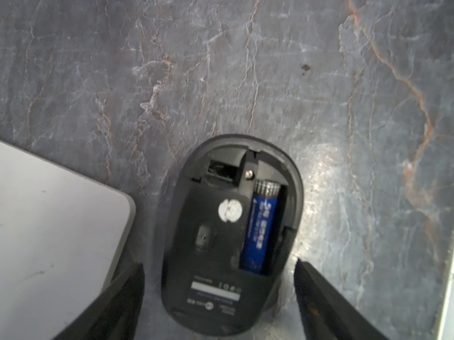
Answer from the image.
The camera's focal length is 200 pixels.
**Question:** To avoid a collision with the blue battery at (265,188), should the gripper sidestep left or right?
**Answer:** left

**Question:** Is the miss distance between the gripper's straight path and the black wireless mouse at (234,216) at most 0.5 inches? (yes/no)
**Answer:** no

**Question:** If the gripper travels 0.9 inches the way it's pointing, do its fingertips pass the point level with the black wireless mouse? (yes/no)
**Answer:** yes

